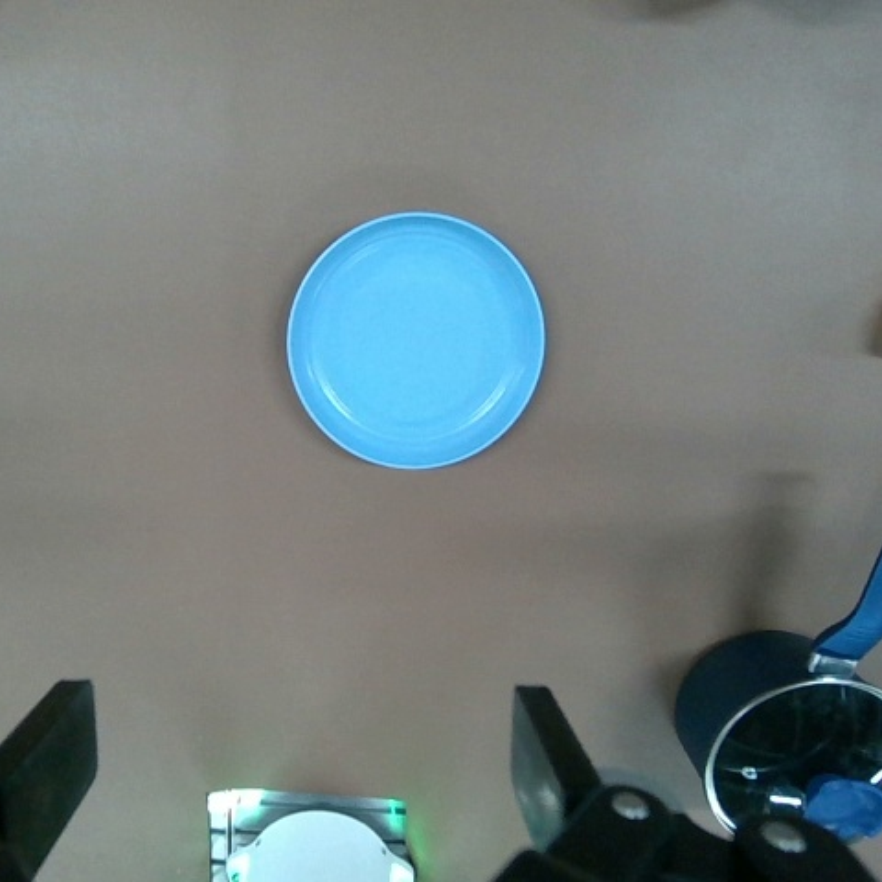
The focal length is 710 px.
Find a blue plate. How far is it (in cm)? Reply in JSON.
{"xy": [416, 326], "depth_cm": 55.6}
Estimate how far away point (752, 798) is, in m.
0.602
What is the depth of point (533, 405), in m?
0.577
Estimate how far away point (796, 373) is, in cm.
56.2
